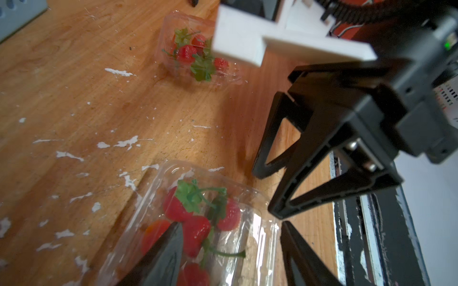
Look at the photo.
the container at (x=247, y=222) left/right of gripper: Right.
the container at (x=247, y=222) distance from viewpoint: 6 inches.
